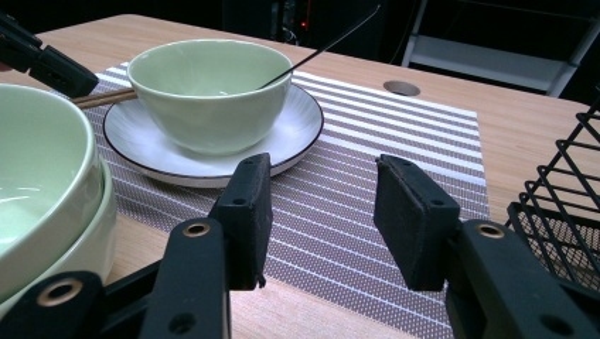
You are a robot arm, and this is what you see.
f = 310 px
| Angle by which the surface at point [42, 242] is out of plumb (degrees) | 7 |
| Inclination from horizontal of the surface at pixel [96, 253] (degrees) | 83 |
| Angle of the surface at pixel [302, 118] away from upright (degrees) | 43 |
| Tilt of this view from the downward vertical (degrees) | 51 |
